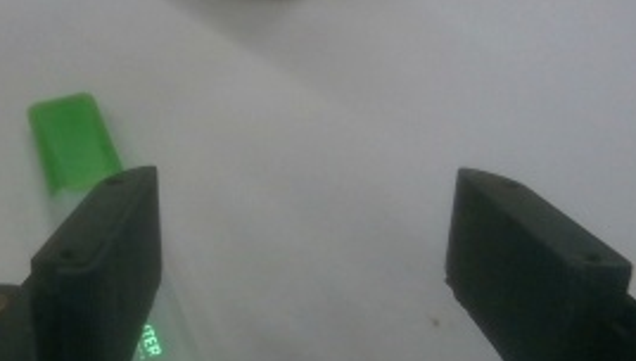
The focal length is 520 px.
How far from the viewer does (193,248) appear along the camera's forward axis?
0.541ft

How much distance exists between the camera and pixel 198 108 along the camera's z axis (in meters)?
0.20

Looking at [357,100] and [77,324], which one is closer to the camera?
[77,324]

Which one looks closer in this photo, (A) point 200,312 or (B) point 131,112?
(A) point 200,312

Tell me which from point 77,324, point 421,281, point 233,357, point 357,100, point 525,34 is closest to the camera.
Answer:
point 77,324

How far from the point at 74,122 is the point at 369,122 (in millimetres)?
114

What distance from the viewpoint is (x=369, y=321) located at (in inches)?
6.51

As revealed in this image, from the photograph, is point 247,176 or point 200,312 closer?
point 200,312

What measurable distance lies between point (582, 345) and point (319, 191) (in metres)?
0.12

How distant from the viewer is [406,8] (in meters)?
0.27

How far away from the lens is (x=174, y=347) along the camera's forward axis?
146 millimetres

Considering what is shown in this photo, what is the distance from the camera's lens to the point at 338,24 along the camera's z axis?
0.25 metres

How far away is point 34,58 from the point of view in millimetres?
196

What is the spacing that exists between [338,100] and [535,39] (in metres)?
0.12

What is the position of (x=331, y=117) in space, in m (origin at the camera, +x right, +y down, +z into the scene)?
(0.005, -0.026, 0.213)

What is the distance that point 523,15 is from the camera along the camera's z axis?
11.37 inches

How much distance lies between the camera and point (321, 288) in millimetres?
168

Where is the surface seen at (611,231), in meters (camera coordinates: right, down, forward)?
(0.111, 0.019, 0.211)

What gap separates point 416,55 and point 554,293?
189mm

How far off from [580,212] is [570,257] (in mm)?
155

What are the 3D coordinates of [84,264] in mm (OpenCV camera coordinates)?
(-31, 11, 66)

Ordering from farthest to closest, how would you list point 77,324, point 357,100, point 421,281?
point 357,100 > point 421,281 > point 77,324

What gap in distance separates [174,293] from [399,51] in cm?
15.7
